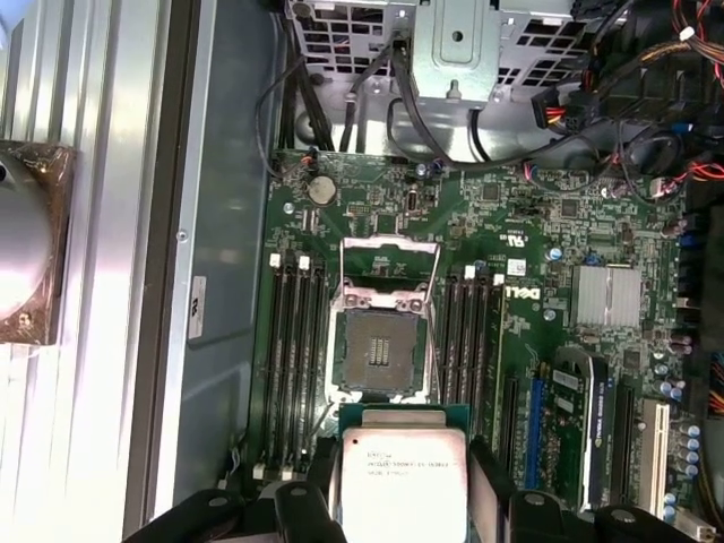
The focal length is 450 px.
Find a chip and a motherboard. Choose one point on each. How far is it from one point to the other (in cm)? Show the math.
Chip: at (380, 338), depth ≈ 32.2 cm
Motherboard: at (491, 293), depth ≈ 31.6 cm
Gap across the image ≈ 8.4 cm
Depth gap = 32.2 - 31.6 = 0.6 cm
Total distance = √(gap across the image² + depth gap²) = √(8.4² + 0.6²) = 8.4 cm
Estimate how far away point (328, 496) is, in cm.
12.2
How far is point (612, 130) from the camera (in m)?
0.32
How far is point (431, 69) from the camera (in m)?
0.25
